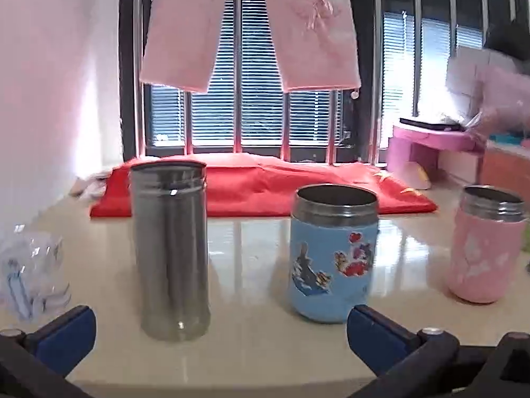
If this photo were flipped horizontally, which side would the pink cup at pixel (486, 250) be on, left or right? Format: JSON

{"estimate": "left"}

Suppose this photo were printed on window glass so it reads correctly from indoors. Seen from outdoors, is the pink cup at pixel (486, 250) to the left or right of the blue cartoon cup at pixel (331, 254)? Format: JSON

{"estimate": "left"}

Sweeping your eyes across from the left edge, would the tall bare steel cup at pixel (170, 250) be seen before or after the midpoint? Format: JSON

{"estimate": "before"}

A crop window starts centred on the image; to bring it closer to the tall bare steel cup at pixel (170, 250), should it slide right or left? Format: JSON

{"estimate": "left"}

